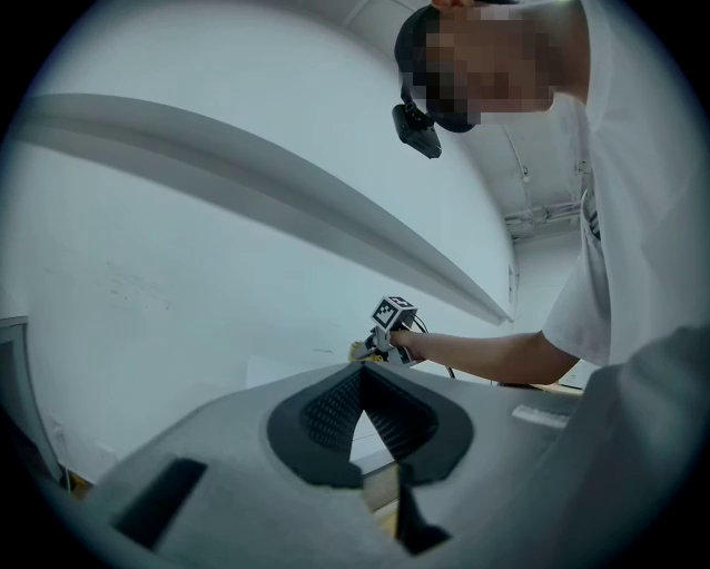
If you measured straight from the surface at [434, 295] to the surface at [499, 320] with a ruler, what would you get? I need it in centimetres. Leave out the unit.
207.9
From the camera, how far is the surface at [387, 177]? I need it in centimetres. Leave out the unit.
54.8
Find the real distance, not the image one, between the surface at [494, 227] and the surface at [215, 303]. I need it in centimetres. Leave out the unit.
245.9
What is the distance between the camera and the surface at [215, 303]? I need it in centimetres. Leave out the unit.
38.9
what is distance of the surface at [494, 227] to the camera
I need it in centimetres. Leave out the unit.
157.5
